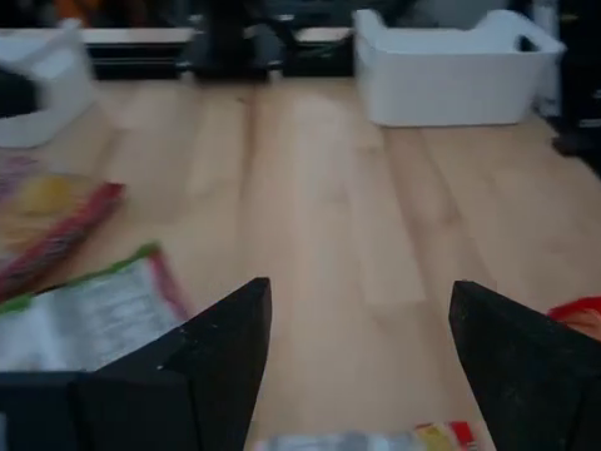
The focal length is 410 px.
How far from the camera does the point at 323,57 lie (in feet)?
1.682

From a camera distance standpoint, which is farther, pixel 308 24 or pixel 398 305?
pixel 308 24

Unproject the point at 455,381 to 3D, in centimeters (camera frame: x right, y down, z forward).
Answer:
(8.9, 9.0, 22.5)

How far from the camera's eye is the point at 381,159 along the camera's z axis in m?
0.387

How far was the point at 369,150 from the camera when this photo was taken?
398 millimetres

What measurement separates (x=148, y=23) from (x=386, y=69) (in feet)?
8.581

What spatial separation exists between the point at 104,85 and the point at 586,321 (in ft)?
1.775

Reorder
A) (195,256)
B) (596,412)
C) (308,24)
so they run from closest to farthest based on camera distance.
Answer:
(596,412) → (195,256) → (308,24)

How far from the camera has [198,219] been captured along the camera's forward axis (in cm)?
33.0

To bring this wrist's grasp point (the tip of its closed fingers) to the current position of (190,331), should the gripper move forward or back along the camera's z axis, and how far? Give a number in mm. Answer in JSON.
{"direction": "back", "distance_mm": 34}

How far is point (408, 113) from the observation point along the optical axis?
416mm

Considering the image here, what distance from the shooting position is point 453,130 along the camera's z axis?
424 millimetres

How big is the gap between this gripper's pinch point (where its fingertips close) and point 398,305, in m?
0.167

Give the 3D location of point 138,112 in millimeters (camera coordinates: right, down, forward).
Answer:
(-178, -125, 460)

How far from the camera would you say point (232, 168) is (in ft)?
1.245

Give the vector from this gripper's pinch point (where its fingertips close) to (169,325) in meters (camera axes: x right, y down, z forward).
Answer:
(-0.087, 0.033, 0.112)

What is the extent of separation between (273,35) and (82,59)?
0.233m

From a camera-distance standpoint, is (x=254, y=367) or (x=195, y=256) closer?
(x=254, y=367)

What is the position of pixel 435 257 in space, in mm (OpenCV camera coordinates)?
(100, 24, 295)

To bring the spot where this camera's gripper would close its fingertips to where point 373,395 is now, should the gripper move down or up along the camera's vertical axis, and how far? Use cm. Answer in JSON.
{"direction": "down", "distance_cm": 7.4}

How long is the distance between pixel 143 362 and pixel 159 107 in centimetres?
45.2

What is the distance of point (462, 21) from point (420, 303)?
0.429 meters

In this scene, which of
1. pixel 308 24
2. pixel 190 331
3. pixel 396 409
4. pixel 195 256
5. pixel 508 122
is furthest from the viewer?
pixel 308 24

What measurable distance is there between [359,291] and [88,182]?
0.752 ft

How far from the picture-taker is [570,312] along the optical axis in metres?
0.225

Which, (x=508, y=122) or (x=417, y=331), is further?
(x=508, y=122)

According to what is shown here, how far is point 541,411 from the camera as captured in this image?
66 millimetres
